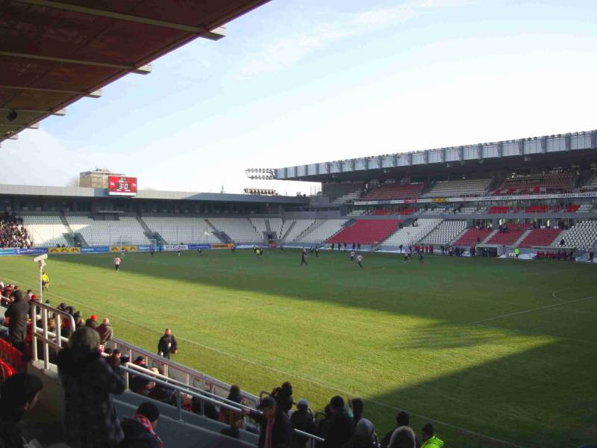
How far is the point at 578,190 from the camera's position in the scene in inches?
2135

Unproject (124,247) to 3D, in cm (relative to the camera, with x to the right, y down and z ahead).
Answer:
(-2152, 292, 6284)

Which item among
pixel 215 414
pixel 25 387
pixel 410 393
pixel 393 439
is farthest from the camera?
pixel 410 393

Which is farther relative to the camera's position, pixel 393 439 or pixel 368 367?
pixel 368 367

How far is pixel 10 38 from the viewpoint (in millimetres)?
6840

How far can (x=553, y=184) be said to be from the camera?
2311 inches

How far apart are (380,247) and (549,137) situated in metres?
22.5

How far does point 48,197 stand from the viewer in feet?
214

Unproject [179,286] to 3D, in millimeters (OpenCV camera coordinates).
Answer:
(-6732, 3524, 28656)

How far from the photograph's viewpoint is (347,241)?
6844 cm

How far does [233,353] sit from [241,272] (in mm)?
21911

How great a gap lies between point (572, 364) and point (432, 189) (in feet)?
194

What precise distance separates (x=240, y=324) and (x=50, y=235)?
5196cm

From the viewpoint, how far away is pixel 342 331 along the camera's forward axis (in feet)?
56.4

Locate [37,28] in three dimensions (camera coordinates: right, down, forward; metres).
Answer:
(-3.37, -2.53, 6.55)

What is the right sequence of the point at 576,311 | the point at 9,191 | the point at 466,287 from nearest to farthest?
the point at 576,311, the point at 466,287, the point at 9,191

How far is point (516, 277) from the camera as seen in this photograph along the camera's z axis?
3344cm

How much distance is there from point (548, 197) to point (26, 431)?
58.8 m

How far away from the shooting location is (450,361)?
13.7 m

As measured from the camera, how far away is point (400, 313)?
2041 centimetres

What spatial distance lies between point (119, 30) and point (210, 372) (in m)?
8.58

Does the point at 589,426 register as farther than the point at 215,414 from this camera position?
Yes

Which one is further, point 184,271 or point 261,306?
point 184,271
